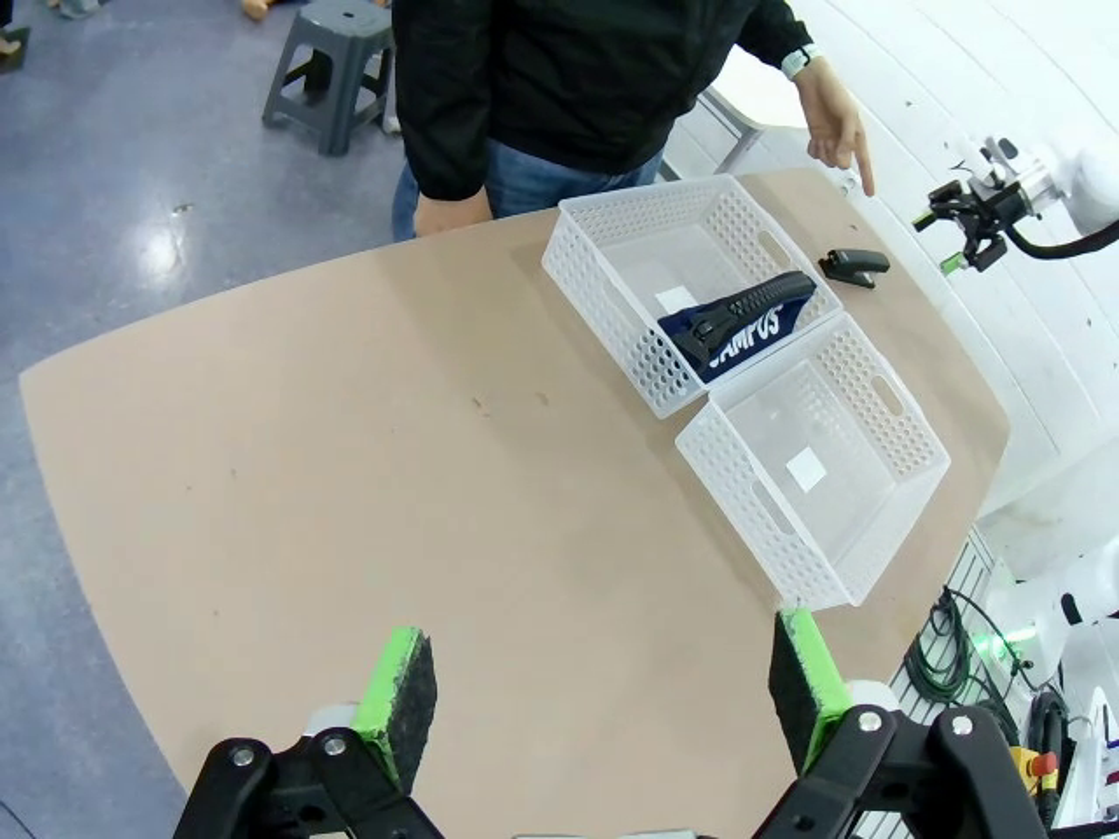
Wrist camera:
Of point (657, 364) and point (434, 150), point (657, 364) is higher.
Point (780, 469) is 0 mm above the work surface.
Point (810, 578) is 48 mm above the work surface.
